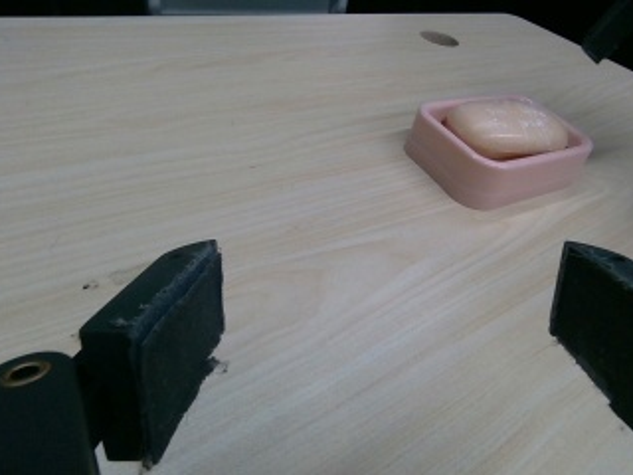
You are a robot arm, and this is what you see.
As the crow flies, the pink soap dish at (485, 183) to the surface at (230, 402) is one hundred ninety-eight millimetres.
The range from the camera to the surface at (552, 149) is two hundred eighty-six millimetres.
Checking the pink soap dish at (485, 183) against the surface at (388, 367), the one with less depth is the surface at (388, 367).
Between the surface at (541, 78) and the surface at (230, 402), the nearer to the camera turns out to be the surface at (230, 402).
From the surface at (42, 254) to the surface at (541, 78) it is five hundred three millimetres.
